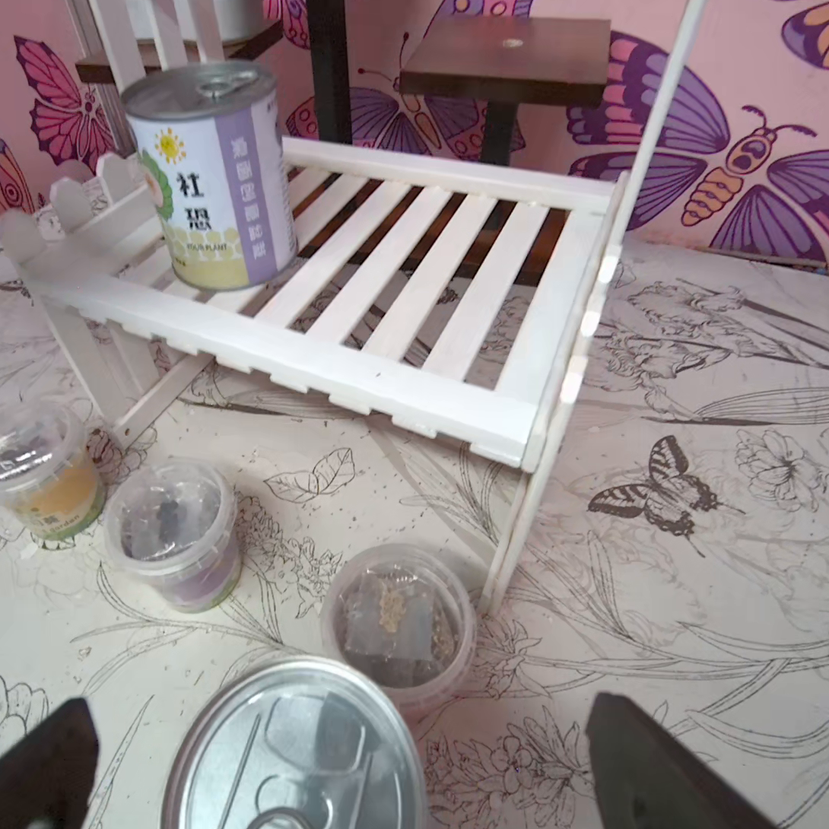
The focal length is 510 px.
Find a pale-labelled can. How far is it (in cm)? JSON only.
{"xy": [201, 110], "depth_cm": 22.4}
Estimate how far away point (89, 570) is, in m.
0.33
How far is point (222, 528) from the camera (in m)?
0.27
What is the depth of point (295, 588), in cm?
31.5
